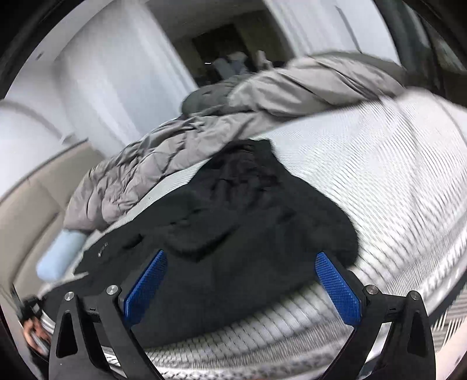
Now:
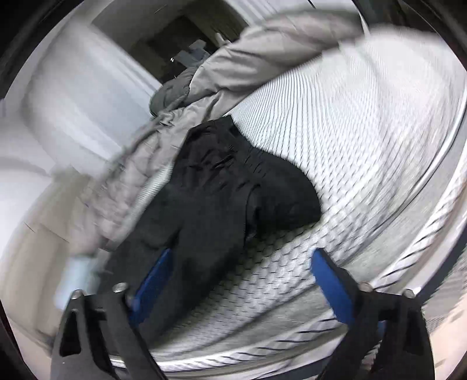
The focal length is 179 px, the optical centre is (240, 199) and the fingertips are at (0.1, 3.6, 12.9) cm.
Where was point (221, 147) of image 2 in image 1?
[262, 170]
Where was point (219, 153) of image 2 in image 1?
[259, 175]
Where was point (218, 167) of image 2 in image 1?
[258, 189]
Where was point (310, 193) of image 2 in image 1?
[350, 238]
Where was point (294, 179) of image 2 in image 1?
[336, 219]
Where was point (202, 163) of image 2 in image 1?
[238, 179]
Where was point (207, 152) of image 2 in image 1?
[246, 171]
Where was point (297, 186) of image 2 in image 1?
[337, 227]
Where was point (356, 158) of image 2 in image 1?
[389, 216]
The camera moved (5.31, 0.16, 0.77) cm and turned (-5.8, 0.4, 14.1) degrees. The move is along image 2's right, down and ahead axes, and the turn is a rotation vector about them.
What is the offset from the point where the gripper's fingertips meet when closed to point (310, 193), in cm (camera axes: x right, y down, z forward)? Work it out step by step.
In image 1: (350, 238)
Lens distortion: too large to triangulate
Depth ≈ 13.5 cm
Right of the camera ≈ 5.6 cm
Down from the camera ≈ -0.4 cm
From the fingertips = (right, down, depth) - fingertips = (5.6, -0.4, 13.5) - (0.1, 3.6, 12.9) = (5.5, -4.0, 0.6) cm
Between the fingers? no
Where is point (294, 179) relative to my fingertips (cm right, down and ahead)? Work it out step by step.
In image 1: (336, 219)
Lens distortion: too large to triangulate
Depth ≈ 14.7 cm
Right of the camera ≈ 4.6 cm
Down from the camera ≈ -1.7 cm
From the fingertips = (right, down, depth) - fingertips = (4.6, -1.7, 14.7) - (0.1, 3.6, 12.9) = (4.5, -5.3, 1.8) cm
Between the fingers? no
